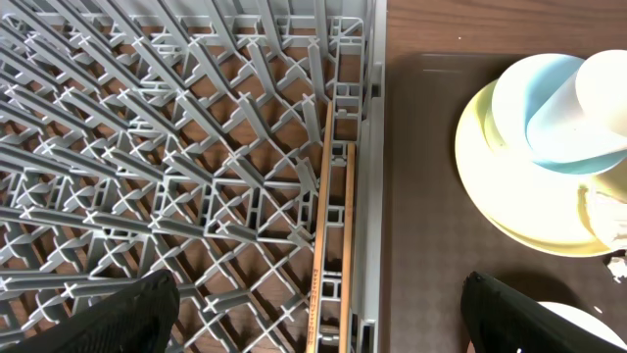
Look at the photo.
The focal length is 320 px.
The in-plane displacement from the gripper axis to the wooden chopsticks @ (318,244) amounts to 0.1 inches to the right and 4.4 inches down.
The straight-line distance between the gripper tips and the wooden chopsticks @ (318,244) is 7.8 inches.
